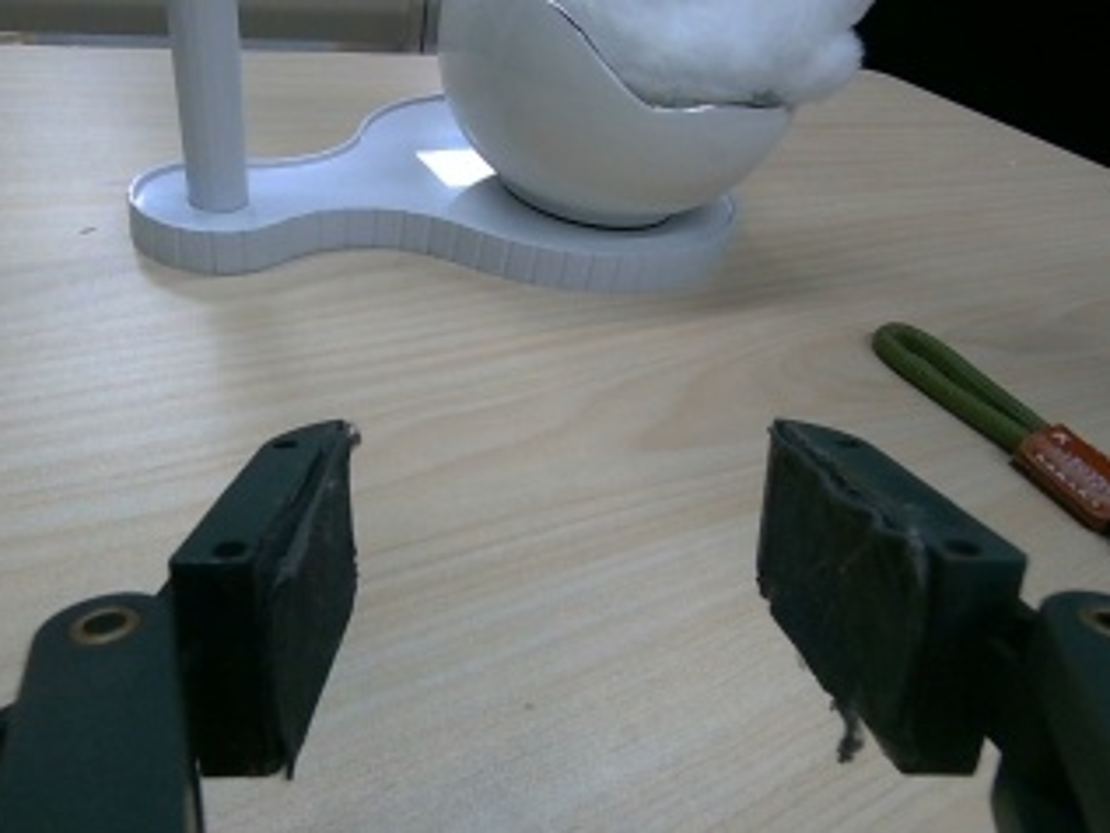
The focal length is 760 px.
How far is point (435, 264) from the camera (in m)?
0.28
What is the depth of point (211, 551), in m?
0.07
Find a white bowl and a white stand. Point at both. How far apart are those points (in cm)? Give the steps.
White bowl: at (614, 162), depth ≈ 25.0 cm
White stand: at (232, 218), depth ≈ 25.0 cm
Gap in the image plane ≈ 12.7 cm
Depth gap = 25.0 − 25.0 = 0.0 cm
Distance = √(gap in the image plane² + depth gap²) = √(12.7² + 0.0²) = 12.7 cm
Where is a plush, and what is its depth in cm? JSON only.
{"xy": [695, 50], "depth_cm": 24.0}
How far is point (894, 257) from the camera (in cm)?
35.1
